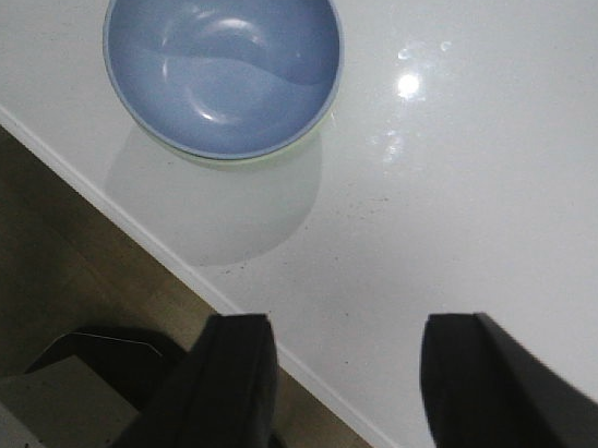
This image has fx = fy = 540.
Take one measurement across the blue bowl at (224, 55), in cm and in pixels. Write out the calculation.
True size ≈ 13.5 cm
Opposite edges: (105, 61), (338, 61)
Apparent size = 338 - 105 = 233 px
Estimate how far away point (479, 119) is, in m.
0.391
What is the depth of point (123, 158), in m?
0.371
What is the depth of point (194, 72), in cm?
36.8
